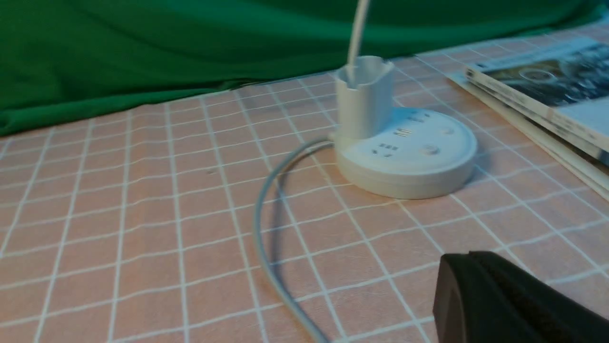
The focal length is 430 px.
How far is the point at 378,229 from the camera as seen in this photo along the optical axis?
0.345 metres

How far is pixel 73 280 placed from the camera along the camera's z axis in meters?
0.318

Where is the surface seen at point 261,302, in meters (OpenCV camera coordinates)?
(-0.030, 0.085, 0.292)

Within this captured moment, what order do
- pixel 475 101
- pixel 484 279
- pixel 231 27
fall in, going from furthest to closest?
pixel 231 27
pixel 475 101
pixel 484 279

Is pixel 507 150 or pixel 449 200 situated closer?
pixel 449 200

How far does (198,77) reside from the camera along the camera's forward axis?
1.929 feet

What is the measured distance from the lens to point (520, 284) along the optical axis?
0.311ft

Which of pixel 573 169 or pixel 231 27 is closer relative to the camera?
pixel 573 169

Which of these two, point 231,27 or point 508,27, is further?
point 508,27

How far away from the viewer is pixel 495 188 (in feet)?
1.247

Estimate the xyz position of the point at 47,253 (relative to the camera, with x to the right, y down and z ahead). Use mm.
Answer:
(-206, 61, 343)

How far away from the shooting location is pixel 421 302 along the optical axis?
0.937 ft

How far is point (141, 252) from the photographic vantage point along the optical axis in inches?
13.35

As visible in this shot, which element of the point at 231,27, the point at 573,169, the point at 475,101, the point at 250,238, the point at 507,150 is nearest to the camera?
the point at 250,238

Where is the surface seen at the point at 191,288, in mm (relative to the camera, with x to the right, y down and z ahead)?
(-82, 79, 305)

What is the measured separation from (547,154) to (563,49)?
0.191 meters

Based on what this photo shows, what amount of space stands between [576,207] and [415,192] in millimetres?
130

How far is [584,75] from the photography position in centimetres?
47.4

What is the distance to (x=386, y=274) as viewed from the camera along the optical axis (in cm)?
30.6

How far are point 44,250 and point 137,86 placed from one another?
0.286 metres

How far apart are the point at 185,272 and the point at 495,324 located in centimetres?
27.2

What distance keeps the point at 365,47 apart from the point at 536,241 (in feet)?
1.245

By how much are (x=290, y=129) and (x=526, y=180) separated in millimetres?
246
